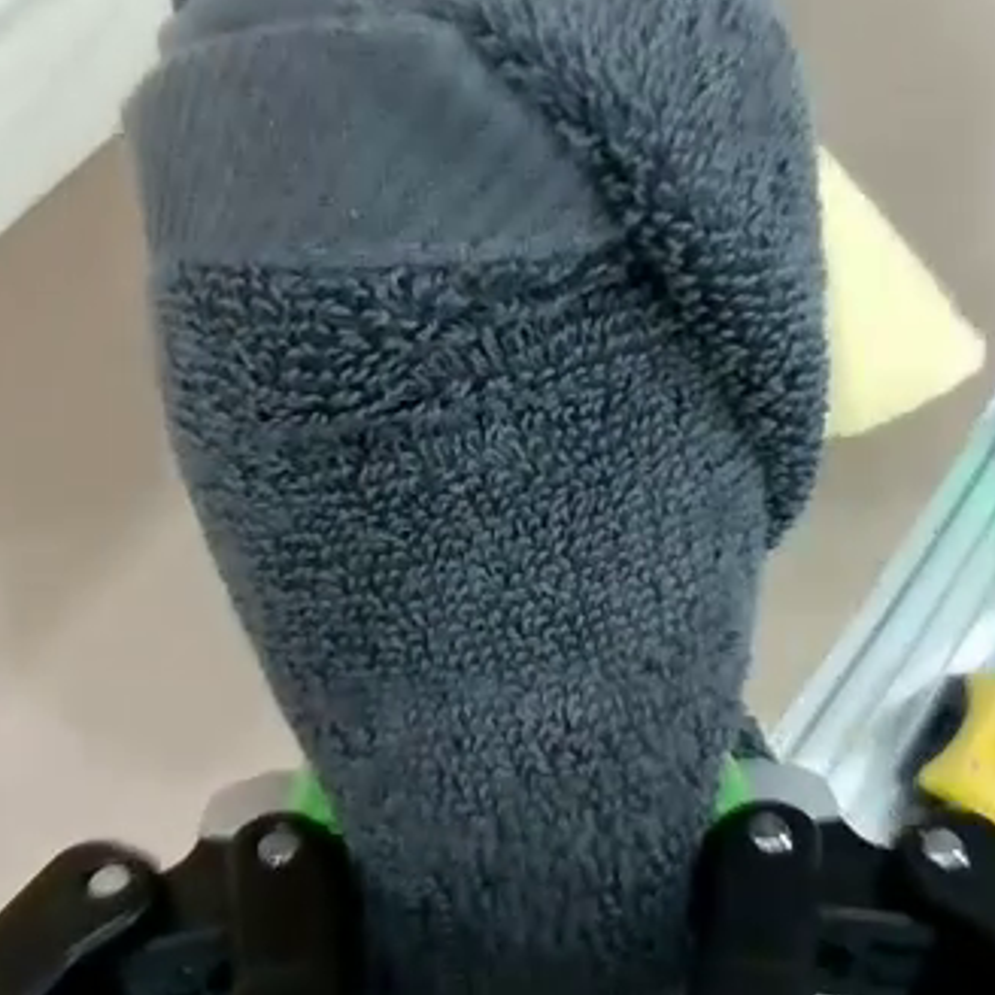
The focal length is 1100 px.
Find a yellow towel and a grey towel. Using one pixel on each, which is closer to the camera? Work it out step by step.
Yellow towel: pixel (908, 350), depth: about 37.1 cm
Grey towel: pixel (471, 128), depth: about 8.0 cm
Compare the depths: 8.0 < 37.1
Closer: grey towel
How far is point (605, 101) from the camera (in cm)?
8.0
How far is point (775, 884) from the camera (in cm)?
9.4
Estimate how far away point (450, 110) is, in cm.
8.0
